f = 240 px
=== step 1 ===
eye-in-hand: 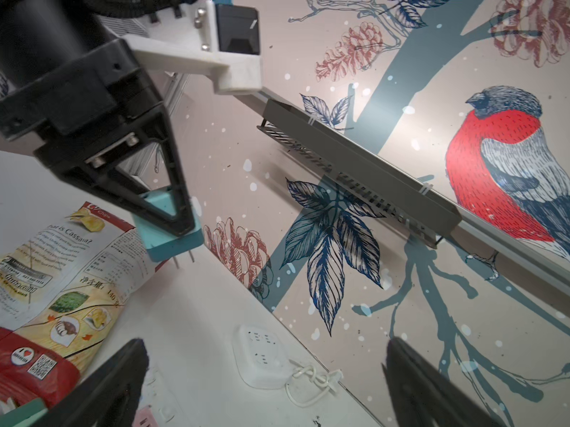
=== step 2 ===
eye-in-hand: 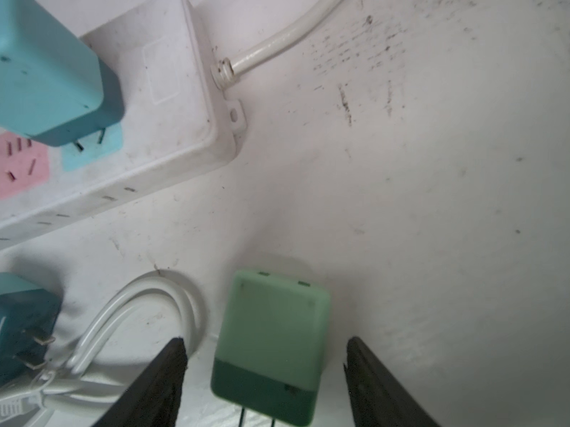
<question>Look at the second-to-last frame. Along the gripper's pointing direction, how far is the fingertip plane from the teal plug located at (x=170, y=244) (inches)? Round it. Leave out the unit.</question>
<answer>3</answer>
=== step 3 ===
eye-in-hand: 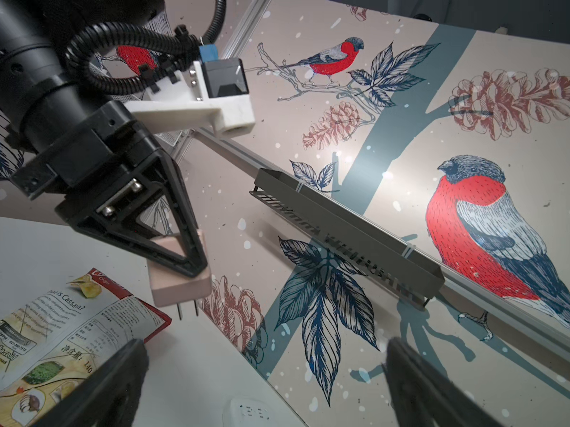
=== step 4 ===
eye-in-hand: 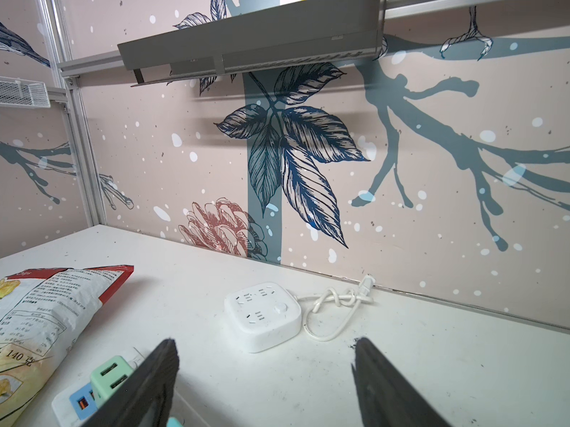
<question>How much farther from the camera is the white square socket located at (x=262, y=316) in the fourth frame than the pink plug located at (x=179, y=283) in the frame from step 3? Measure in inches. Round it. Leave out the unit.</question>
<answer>7</answer>
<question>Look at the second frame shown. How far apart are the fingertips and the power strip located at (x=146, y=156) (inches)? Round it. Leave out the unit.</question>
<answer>4</answer>
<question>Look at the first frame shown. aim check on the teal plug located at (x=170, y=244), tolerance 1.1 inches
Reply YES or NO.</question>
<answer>NO</answer>
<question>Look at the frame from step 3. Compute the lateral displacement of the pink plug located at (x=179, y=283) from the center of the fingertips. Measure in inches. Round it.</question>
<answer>left by 2</answer>
